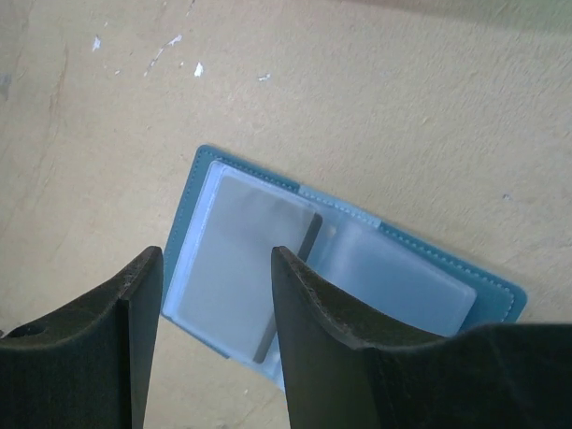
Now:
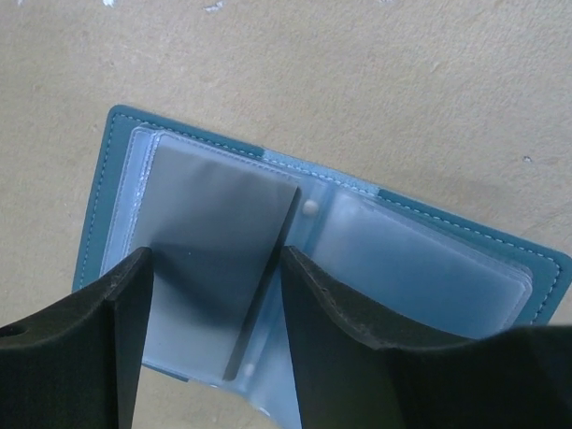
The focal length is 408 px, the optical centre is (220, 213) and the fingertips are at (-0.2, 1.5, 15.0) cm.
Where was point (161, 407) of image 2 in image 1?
[206, 374]
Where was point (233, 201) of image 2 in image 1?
[270, 220]
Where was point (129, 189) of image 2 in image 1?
[203, 204]
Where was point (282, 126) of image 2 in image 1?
[307, 161]
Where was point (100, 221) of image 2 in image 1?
[182, 225]
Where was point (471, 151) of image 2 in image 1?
[456, 188]
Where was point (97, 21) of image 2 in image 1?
[189, 86]
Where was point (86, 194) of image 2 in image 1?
[173, 203]
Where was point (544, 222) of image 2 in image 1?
[525, 253]
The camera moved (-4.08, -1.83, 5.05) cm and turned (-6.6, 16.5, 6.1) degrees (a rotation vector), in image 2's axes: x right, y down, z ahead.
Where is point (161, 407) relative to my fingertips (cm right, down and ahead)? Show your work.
In image 1: (206, 374)
Lens distortion: small
With the camera's turn undone = (206, 374) rotated by (6.6, -16.5, -6.1) degrees = (102, 335)
Parallax in y = 335 - 407 = -72 px
Pixels from centre = 335 - 213 = 122 px
Depth = (focal length * move down - pixels from centre * move ahead) / parallax = (408 * (-1.83) - 122 * 5.05) / (-72) = (-746.64 - 616.1) / (-72) = -1362.74 / (-72) = 18.9 cm
Right of the camera = (x - centre x) * depth / focal length = (161 - 220) * 18.9 / 408 = -2.7 cm
Down from the camera = (y - centre y) * depth / focal length = (407 - 213) * 18.9 / 408 = 9.0 cm
Offset = (right, down, depth) - fingertips = (-2.7, 9.0, 18.9) - (-0.2, 1.5, 15.0) = (-2.5, 7.5, 3.9) cm
If I closed now, would that point be between the fingertips? no
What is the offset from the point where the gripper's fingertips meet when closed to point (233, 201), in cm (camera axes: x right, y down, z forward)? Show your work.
In image 1: (270, 220)
Lens distortion: small
With the camera's turn undone = (270, 220) rotated by (6.6, -16.5, -6.1) degrees = (150, 173)
Parallax in x = 150 - 233 = -83 px
Pixels from centre = 150 - 220 = -70 px
Depth = (focal length * move right - pixels from centre * move ahead) / parallax = (408 * (-4.08) - (-70) * 5.05) / (-83) = (-1664.64 - (-353.5)) / (-83) = -1311.14 / (-83) = 15.8 cm
Right of the camera = (x - centre x) * depth / focal length = (233 - 220) * 15.8 / 408 = 0.5 cm
Down from the camera = (y - centre y) * depth / focal length = (201 - 213) * 15.8 / 408 = -0.5 cm
Offset = (right, down, depth) - fingertips = (0.5, -0.5, 15.8) - (-0.2, 1.5, 15.0) = (0.7, -2.0, 0.8) cm
If I closed now, would that point be between the fingertips? no
